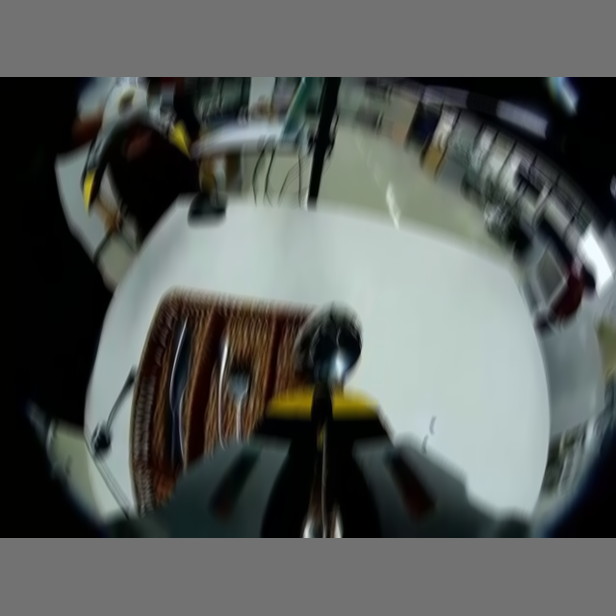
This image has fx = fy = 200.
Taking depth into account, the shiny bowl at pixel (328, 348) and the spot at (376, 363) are 18.1 cm apart.
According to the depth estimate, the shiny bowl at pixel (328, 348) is 12.5 cm from the camera.
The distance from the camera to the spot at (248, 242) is 36.6 cm.
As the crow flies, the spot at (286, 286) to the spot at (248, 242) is 13.1 cm.
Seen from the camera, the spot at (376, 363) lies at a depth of 27.7 cm.
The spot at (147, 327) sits 24.3 cm from the camera.
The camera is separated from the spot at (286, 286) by 32.4 cm.
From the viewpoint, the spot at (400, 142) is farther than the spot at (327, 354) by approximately 496.0 cm.
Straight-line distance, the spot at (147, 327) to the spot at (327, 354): 31.5 cm.
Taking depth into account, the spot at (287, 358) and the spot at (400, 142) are 798.9 cm apart.
